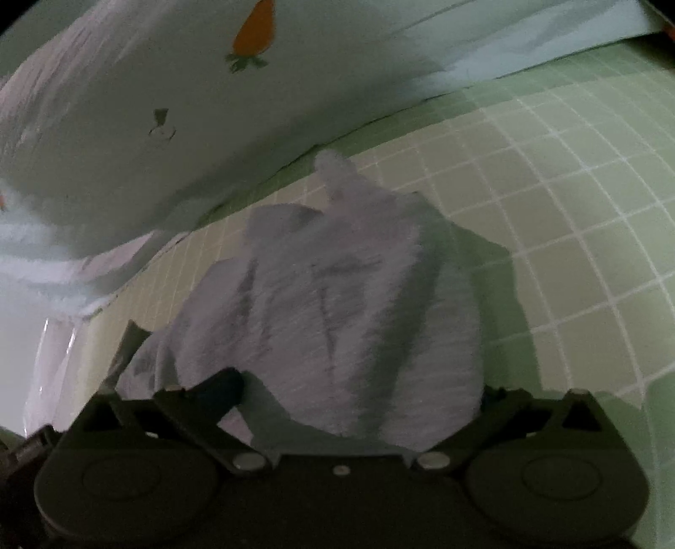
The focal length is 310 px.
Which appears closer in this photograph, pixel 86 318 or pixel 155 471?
pixel 155 471

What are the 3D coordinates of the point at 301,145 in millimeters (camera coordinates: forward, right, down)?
(297, -44, -154)

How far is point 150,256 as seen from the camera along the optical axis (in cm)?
38.8

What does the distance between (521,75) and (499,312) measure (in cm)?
27.8

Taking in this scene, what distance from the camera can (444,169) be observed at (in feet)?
0.74

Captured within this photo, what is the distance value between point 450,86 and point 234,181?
0.838ft

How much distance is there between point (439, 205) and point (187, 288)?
0.937ft

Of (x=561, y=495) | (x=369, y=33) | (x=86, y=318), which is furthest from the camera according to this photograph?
(x=86, y=318)

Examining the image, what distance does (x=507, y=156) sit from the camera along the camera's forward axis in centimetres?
20.2

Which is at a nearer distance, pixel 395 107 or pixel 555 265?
pixel 555 265

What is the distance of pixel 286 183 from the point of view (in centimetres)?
30.6

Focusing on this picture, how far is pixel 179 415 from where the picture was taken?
70mm

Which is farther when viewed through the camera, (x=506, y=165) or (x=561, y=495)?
(x=506, y=165)

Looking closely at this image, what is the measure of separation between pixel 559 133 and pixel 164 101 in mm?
332

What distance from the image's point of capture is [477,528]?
0.04m

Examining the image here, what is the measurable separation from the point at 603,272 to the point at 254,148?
31.5 centimetres

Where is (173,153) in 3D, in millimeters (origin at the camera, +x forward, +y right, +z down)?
(262, -173, -142)

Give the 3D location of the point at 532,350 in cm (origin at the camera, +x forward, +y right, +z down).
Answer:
(14.0, 9.8, 2.9)

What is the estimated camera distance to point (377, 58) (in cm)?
21.4

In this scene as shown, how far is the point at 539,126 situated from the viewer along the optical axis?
0.20 m

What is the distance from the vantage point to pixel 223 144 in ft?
0.89

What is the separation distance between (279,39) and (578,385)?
0.971 ft

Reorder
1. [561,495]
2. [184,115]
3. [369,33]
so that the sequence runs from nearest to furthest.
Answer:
[561,495]
[369,33]
[184,115]
